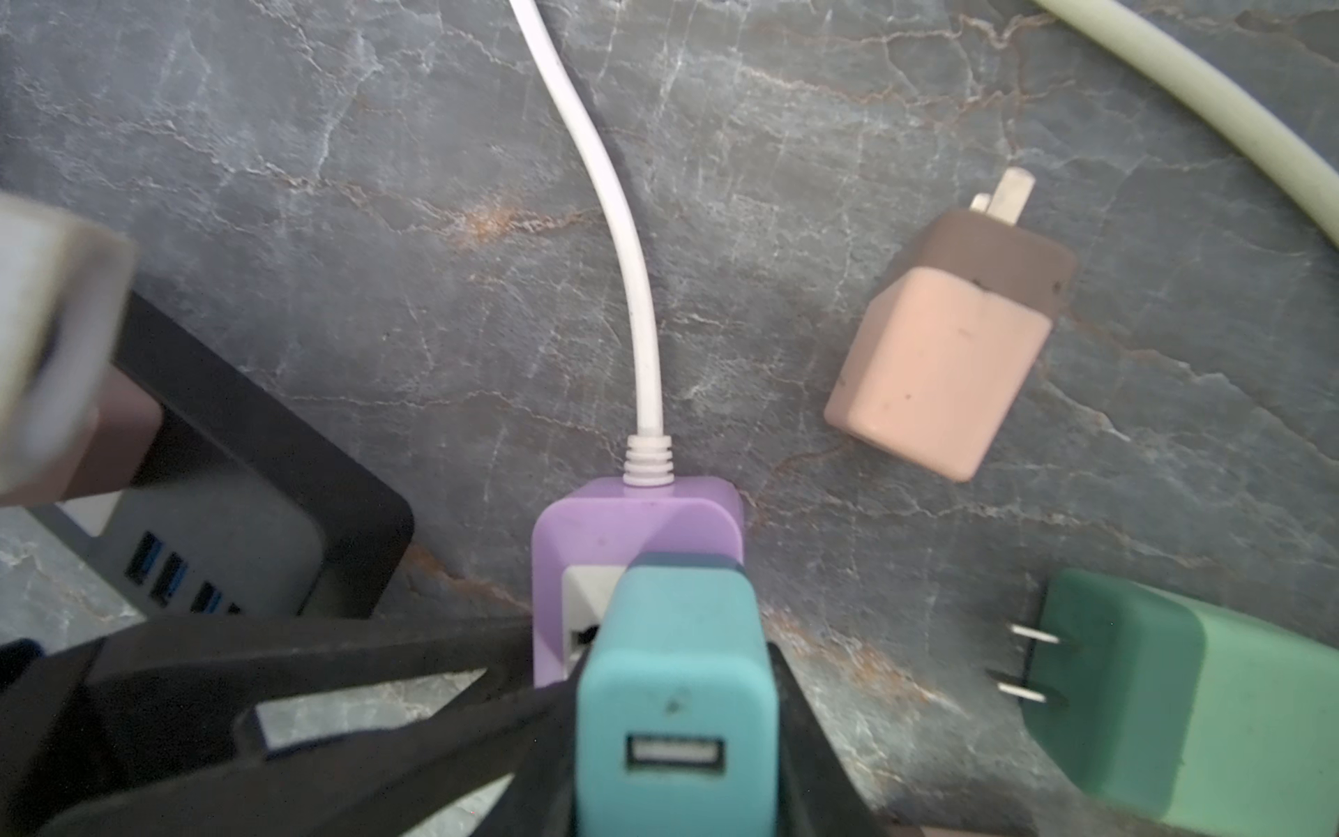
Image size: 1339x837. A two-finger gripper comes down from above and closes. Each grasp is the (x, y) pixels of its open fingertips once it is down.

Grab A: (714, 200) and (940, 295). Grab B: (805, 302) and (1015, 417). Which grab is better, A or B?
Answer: B

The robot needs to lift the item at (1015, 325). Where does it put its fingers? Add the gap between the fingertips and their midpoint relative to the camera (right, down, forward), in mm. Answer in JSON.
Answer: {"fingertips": [[794, 304], [1029, 416]], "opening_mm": 61, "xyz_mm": [58, -10, 117]}

